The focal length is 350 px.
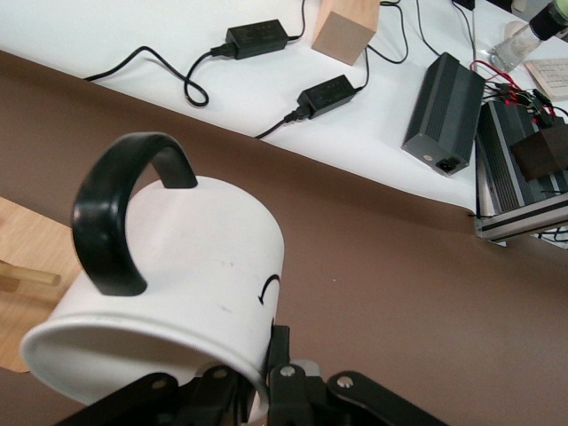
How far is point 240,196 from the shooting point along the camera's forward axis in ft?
0.540

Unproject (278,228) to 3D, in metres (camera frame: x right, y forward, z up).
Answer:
(-0.004, 0.175, -0.006)

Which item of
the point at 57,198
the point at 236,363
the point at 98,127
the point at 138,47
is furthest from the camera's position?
the point at 138,47

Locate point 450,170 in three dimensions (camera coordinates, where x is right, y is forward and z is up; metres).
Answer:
(0.326, 0.683, 0.092)

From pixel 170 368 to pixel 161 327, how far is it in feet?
0.278

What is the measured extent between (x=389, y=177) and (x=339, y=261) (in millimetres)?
206

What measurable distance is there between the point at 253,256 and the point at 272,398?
6.1 cm

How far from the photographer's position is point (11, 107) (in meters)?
0.451

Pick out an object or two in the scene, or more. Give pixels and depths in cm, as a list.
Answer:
- wooden block (344,28): 62.7 cm

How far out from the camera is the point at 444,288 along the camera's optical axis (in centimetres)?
60.5

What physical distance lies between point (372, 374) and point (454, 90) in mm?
573

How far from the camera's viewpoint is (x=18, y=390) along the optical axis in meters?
0.369

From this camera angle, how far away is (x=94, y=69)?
51.4cm

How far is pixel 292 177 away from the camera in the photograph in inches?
22.22

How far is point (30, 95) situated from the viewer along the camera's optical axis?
46.4 centimetres

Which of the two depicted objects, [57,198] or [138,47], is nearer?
[57,198]

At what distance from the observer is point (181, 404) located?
10.8 centimetres

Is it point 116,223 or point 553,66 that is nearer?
point 116,223
